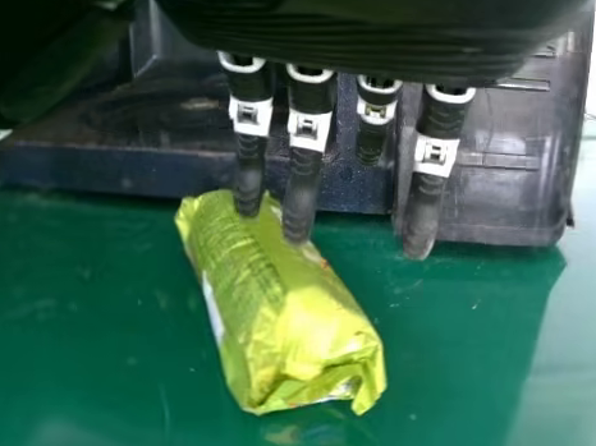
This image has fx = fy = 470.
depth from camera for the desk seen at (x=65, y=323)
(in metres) Roughly 0.207 metres from the viewpoint.
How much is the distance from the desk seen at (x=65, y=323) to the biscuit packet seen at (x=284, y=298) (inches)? Close to 4.8 inches.
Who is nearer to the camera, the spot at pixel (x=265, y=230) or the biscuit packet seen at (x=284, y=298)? The nearer one is the biscuit packet seen at (x=284, y=298).
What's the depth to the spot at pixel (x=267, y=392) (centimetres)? I'd say 14.8 centimetres.
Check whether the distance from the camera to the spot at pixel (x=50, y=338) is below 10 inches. yes
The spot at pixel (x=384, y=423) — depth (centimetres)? Estimated at 16.1 centimetres.
